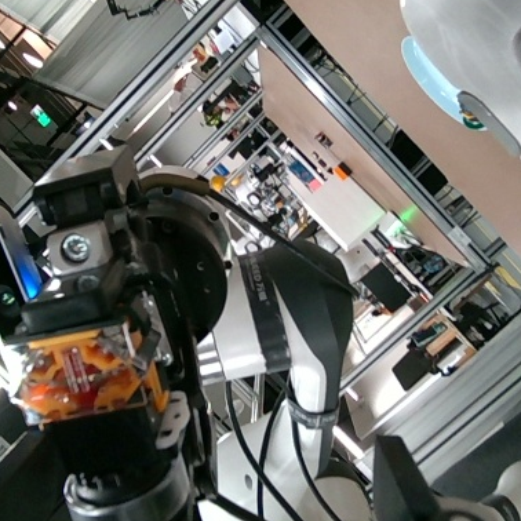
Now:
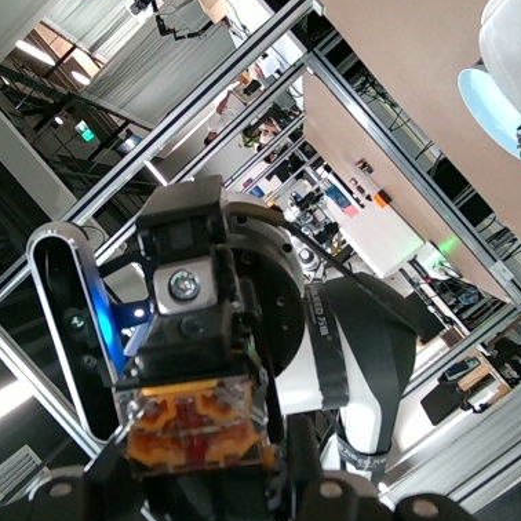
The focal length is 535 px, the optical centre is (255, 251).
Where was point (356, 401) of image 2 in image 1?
[299, 363]
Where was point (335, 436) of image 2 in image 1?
[286, 399]
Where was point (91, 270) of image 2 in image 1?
[19, 247]
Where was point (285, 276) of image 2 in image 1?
[205, 242]
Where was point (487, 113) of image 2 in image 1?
[431, 80]
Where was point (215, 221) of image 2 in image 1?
[108, 187]
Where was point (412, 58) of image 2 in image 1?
[358, 28]
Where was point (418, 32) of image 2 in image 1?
[361, 1]
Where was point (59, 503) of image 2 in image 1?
on the gripper
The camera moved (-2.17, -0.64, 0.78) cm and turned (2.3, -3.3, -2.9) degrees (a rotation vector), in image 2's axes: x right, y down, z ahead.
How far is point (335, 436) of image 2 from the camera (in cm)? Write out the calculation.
Same point in image 1: (286, 399)
Lens distortion: small
Without the rotation = (286, 399) rotated by (-2.3, 3.3, 2.9) degrees = (309, 425)
Disparity in x = 309 - 335 = -26 px
Pixels from centre = 309 - 255 = 54 px
Depth = (focal length · move right - pixels from centre · move ahead) / disparity = (535 · (-2.17) - 54 · 0.78) / (-26) = (-1160.95 - 42.12) / (-26) = -1203.07 / (-26) = 46.3 cm
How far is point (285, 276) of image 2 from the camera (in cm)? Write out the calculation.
Same point in image 1: (205, 242)
Lens distortion: small
Without the rotation = (205, 242) rotated by (-2.3, 3.3, 2.9) degrees = (236, 262)
Disparity in x = 236 - 285 = -49 px
Pixels from centre = 236 - 255 = -19 px
Depth = (focal length · move right - pixels from centre · move ahead) / disparity = (535 · (-2.17) - (-19) · 0.78) / (-49) = (-1160.95 - (-14.82)) / (-49) = -1146.13 / (-49) = 23.4 cm
